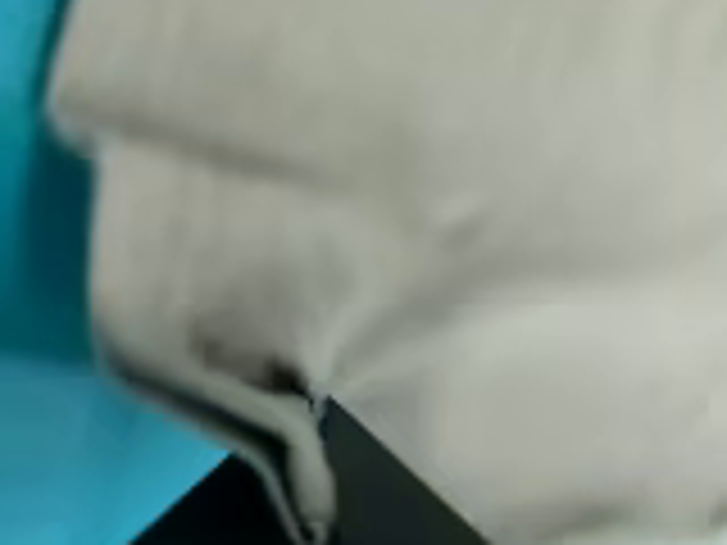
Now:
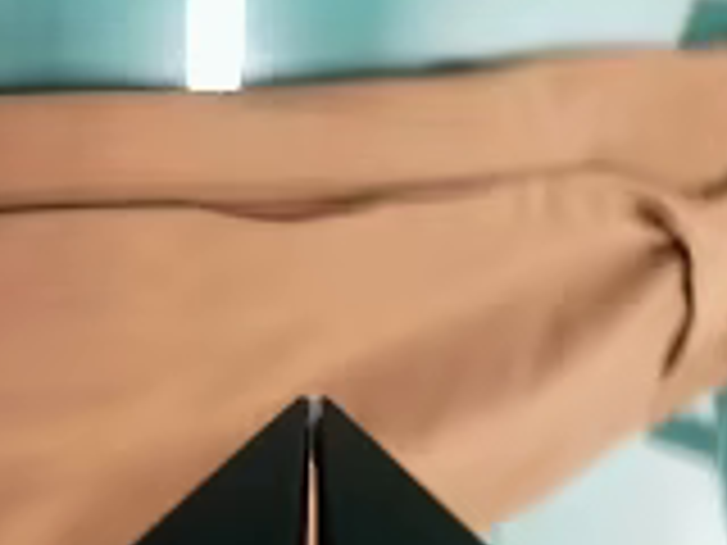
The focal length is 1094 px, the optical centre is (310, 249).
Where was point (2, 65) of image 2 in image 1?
out of view
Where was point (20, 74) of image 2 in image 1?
out of view
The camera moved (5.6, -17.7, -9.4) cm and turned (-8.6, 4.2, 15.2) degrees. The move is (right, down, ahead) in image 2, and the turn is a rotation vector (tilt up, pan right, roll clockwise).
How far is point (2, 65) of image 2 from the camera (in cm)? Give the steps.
In image 1: out of view, so can't triangulate
Depth by eye ≈ 24.7 cm
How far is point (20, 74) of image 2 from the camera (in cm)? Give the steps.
In image 1: out of view, so can't triangulate
Depth by eye ≈ 25.1 cm
